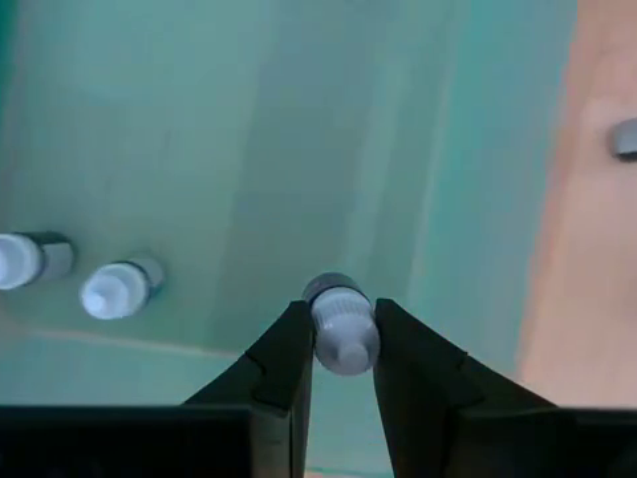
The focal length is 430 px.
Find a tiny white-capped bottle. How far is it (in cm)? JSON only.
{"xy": [4, 260], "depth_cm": 13.0}
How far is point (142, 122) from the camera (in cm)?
16.8
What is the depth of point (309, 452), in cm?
18.2
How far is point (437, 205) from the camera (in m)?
0.18
